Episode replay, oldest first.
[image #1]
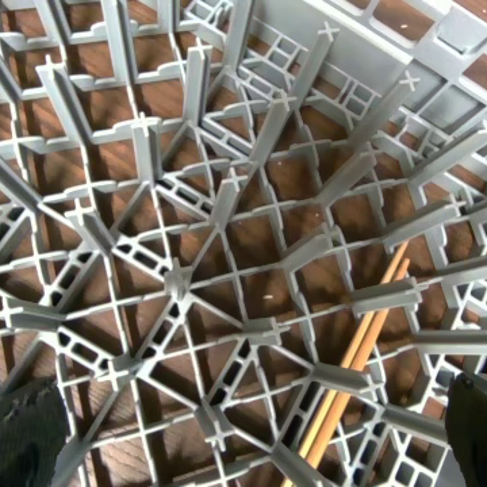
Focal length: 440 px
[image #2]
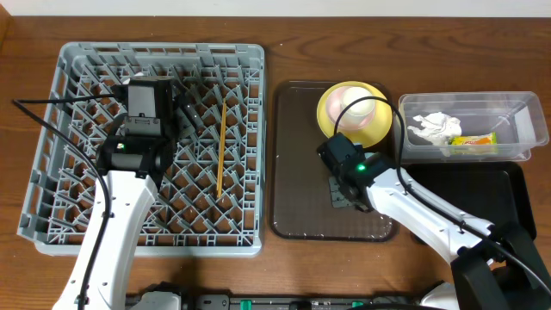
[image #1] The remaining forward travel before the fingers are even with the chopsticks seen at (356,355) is 5.8 inches.
